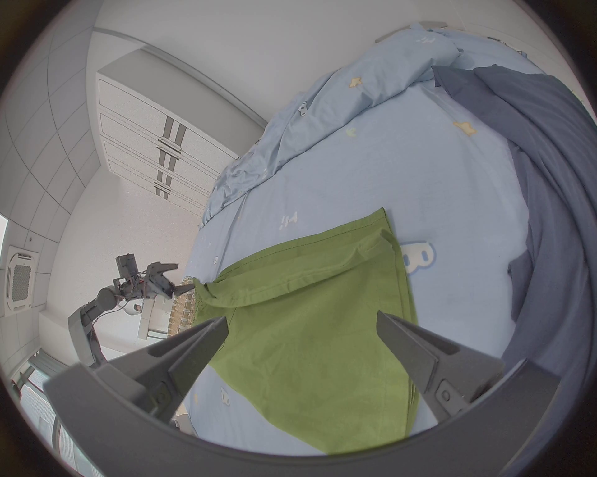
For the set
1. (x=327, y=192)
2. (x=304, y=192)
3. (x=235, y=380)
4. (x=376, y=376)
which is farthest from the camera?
(x=304, y=192)

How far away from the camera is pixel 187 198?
70.44 inches

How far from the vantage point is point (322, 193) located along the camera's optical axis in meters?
0.28

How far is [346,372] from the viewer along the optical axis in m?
0.12

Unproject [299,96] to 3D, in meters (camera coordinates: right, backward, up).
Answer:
(0.005, -0.491, 0.546)

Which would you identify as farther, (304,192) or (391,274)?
(304,192)

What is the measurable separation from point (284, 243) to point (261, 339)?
0.16 metres

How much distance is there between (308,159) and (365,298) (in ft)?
1.14

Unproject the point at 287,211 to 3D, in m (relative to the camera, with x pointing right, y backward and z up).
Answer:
(-0.023, -0.340, 0.059)

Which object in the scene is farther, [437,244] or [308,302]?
[308,302]

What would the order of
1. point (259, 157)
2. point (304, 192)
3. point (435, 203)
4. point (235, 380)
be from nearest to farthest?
point (435, 203) < point (235, 380) < point (304, 192) < point (259, 157)

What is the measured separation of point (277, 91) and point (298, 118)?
106.4 centimetres

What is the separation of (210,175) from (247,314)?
1532 millimetres

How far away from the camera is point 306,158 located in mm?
383

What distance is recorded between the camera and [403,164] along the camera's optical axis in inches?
7.20

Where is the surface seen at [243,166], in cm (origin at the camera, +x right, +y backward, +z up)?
(-22.2, -60.0, 29.6)

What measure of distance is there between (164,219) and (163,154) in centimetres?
132.8

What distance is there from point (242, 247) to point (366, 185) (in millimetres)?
340

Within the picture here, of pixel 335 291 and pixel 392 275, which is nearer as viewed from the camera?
pixel 392 275

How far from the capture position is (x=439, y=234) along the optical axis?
0.418 feet

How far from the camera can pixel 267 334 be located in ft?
0.63

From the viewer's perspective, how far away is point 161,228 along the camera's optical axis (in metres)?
2.08

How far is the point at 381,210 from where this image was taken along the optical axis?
181mm
